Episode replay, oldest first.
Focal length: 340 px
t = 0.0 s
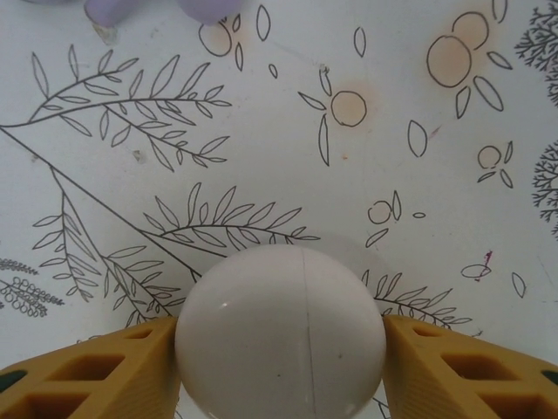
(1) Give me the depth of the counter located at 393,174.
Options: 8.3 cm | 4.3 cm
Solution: 8.3 cm
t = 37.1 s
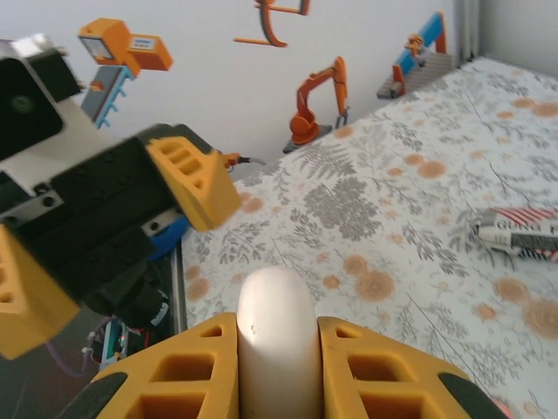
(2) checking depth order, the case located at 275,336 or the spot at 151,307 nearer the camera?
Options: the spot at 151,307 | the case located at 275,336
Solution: the case located at 275,336
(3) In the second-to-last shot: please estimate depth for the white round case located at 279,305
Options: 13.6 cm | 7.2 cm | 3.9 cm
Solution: 7.2 cm
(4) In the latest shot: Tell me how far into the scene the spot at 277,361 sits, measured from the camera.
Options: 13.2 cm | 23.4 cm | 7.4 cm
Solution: 7.4 cm
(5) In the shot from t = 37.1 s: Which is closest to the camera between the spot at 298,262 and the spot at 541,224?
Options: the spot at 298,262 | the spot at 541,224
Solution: the spot at 541,224
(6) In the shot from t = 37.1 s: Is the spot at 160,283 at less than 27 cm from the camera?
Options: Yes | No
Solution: No
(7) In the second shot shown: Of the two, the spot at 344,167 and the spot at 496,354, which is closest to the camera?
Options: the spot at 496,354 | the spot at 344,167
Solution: the spot at 496,354
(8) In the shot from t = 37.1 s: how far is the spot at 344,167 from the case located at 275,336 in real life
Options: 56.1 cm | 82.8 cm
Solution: 56.1 cm
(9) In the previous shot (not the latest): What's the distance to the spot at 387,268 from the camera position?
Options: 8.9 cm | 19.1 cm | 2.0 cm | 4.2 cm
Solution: 8.9 cm
